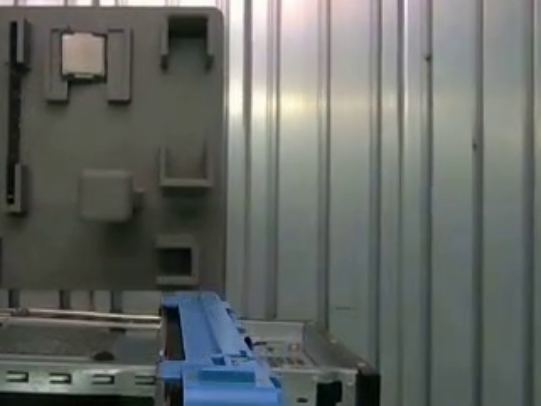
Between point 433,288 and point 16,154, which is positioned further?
point 433,288

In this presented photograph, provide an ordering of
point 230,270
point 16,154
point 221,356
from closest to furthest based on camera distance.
point 221,356 → point 16,154 → point 230,270

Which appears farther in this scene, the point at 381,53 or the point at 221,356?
the point at 381,53

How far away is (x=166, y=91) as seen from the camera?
0.506 metres

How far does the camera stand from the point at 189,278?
1.547 feet

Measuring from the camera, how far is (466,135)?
0.549 m

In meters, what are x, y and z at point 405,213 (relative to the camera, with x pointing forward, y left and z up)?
(0.541, -0.103, -0.008)

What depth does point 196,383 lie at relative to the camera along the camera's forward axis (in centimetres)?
13.5

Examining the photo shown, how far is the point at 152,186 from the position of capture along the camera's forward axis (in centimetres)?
50.4

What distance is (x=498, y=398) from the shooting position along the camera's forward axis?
549 mm

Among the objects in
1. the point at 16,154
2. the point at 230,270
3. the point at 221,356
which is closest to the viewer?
the point at 221,356

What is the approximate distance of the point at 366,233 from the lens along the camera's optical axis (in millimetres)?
536

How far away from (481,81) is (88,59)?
307 millimetres

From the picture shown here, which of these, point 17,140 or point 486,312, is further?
point 486,312

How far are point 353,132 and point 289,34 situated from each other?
9.1cm

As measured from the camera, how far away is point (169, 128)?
0.505 meters

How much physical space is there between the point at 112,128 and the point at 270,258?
158 millimetres

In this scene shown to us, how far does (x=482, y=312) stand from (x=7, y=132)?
0.393m

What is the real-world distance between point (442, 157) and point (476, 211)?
50mm

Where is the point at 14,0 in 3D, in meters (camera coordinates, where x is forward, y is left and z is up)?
(0.500, 0.200, 0.159)

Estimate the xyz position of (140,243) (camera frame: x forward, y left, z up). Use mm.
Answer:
(504, 99, -31)

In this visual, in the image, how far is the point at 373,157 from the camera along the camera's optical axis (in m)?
0.540

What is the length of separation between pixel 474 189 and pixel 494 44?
0.115 m
